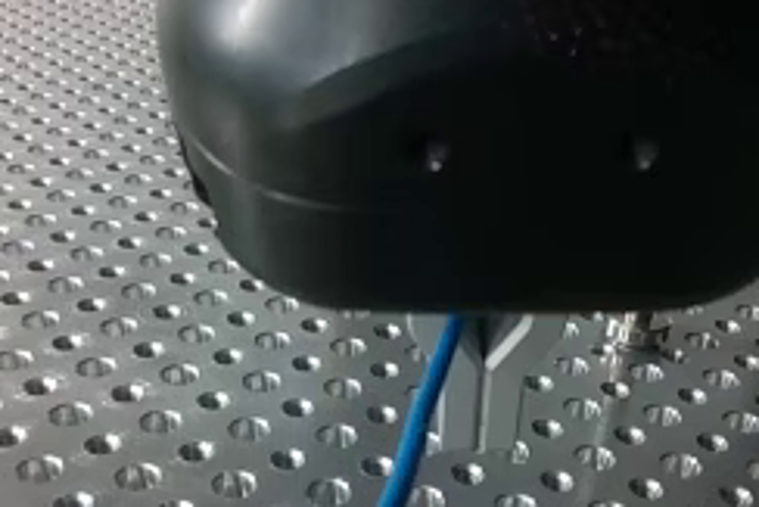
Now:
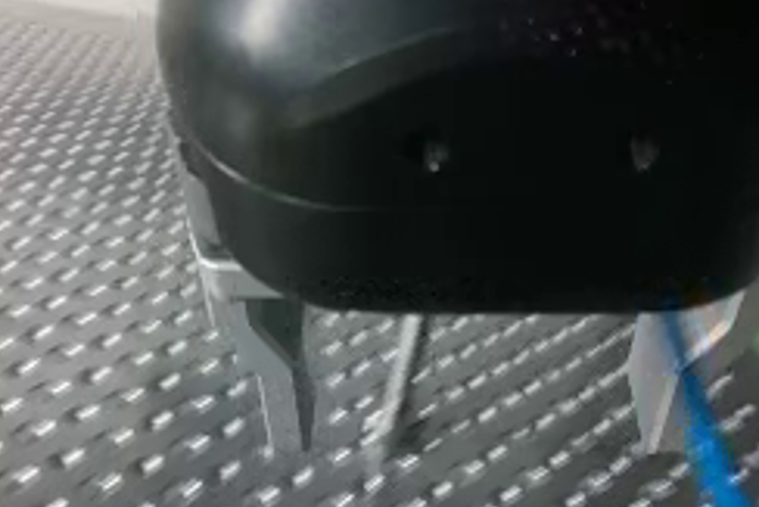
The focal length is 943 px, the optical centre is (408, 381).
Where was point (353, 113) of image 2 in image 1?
on the gripper
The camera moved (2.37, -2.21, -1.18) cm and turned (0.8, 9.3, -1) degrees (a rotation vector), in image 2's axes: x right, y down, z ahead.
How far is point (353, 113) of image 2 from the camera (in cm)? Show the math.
In image 1: it moves with the camera, so can't triangulate
Depth by eye ≈ 7.7 cm
